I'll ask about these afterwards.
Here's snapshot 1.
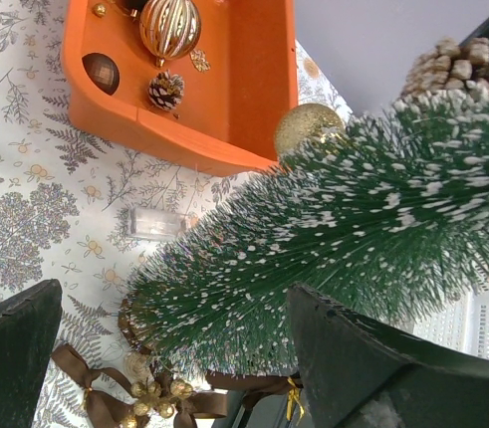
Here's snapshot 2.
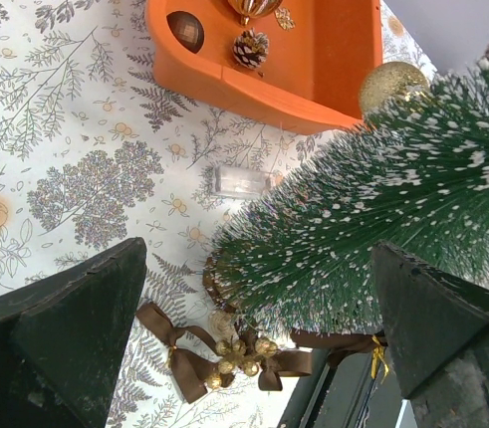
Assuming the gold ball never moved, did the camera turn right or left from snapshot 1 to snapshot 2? left
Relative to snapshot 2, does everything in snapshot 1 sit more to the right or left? left
